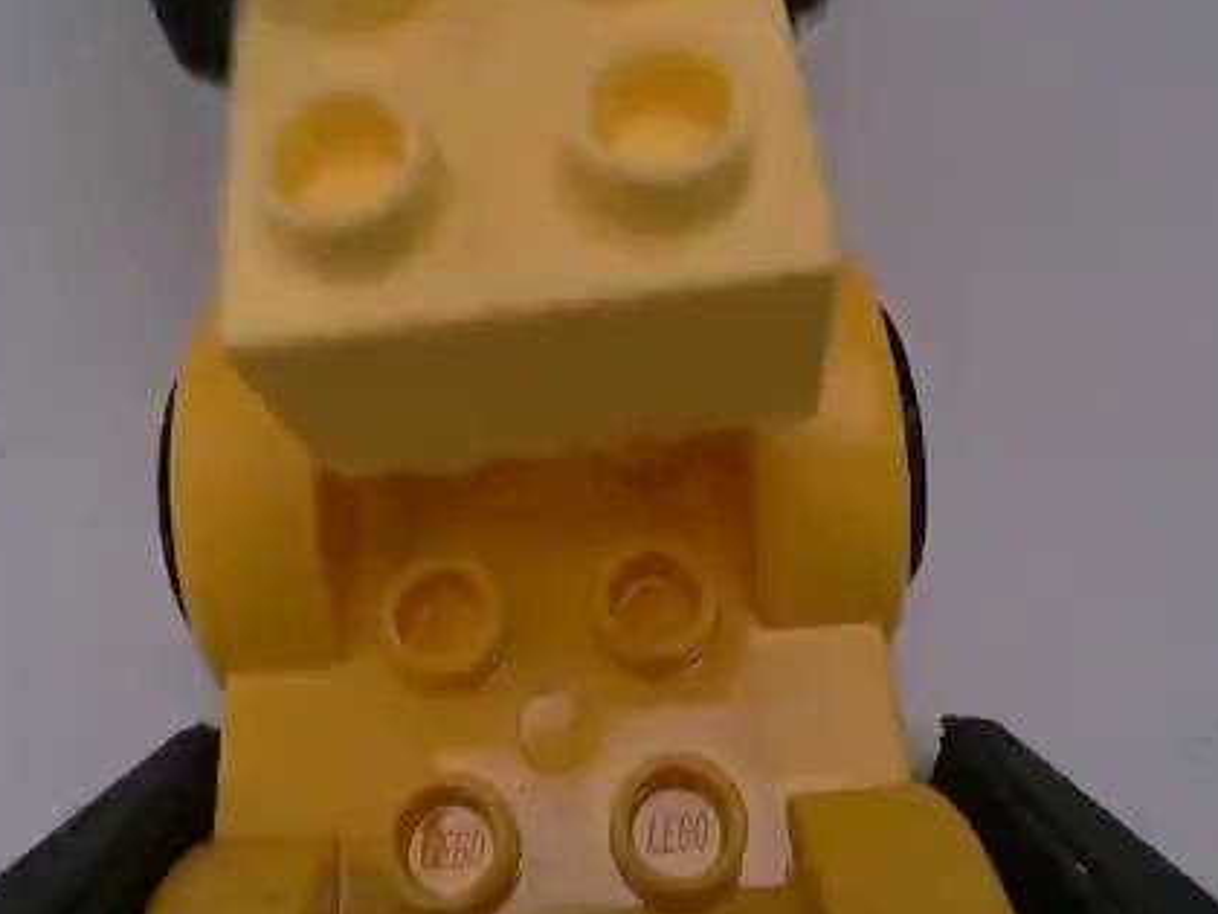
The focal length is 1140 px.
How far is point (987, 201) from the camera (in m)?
0.132
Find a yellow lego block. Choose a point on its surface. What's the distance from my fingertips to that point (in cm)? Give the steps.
Where the fingertips would meet: at (593, 788), depth ~ 9.5 cm
Yellow lego block: at (526, 227), depth ~ 5.9 cm
Forward = object depth - fingertip depth = 5.9 - 9.5 = -3.6 cm
Right of the fingertips ~ -0.4 cm
Down from the fingertips ~ -4.2 cm
Straight-line distance = sqrt(forward**2 + right**2 + down**2) = sqrt((-3.6)**2 + (-0.4)**2 + (-4.2)**2) = 5.5 cm
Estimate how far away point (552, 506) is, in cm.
8.9
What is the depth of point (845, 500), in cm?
8.4
